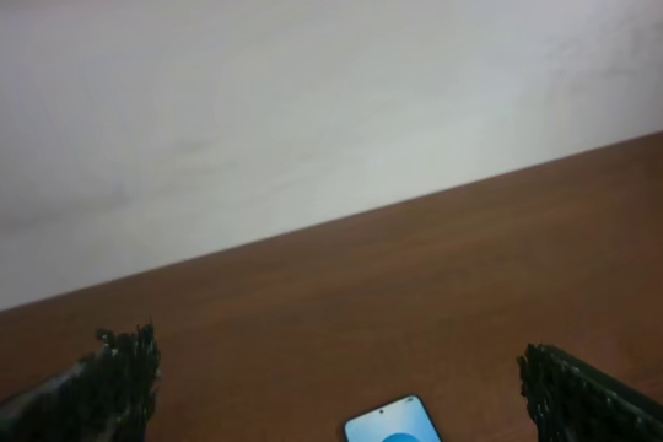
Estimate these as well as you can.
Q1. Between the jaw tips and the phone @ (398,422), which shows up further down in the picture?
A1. In the picture, the phone @ (398,422) appears further down.

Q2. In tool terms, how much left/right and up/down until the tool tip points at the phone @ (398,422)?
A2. The horizontal and vertical correction to target the phone @ (398,422) is 0.044 m right and 0.238 m down.

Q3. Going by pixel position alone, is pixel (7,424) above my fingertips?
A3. No.

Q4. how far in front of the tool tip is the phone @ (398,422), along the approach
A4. Looking down the gripper's axis, the fingertips are behind the phone @ (398,422) by 0.163 m.

